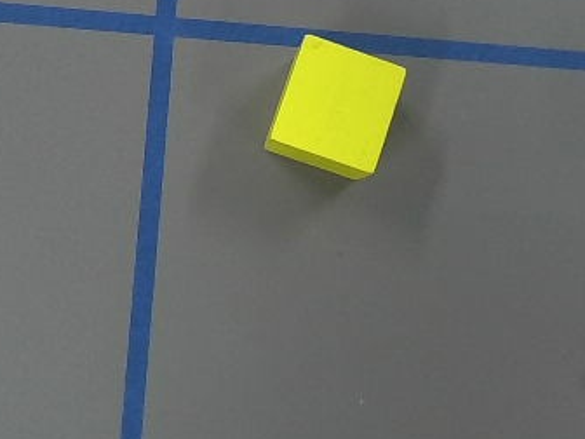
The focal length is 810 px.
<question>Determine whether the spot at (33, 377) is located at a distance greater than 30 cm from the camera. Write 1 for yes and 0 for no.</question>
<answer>1</answer>
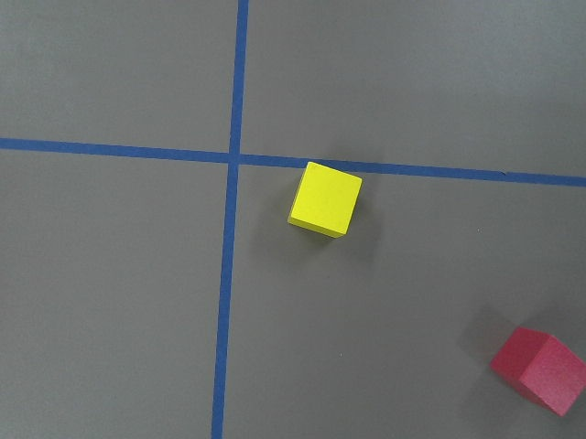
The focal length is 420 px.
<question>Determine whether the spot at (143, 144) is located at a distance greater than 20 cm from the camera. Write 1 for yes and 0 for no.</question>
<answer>1</answer>
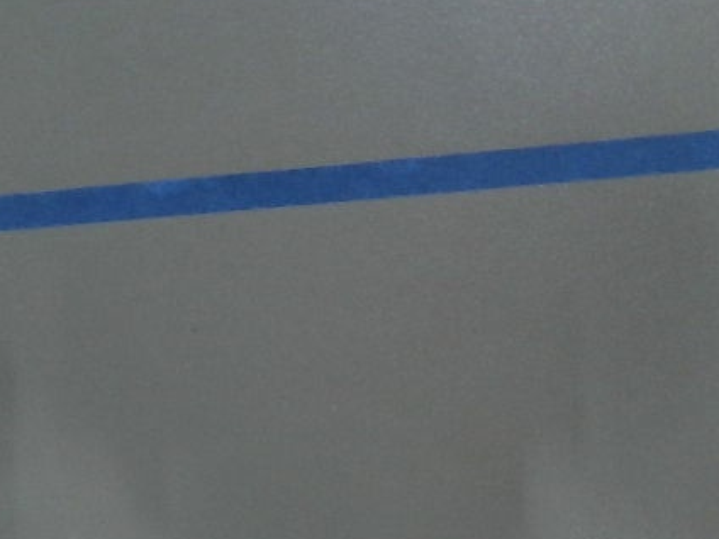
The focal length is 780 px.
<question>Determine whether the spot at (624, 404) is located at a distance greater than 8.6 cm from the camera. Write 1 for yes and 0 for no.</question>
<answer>1</answer>
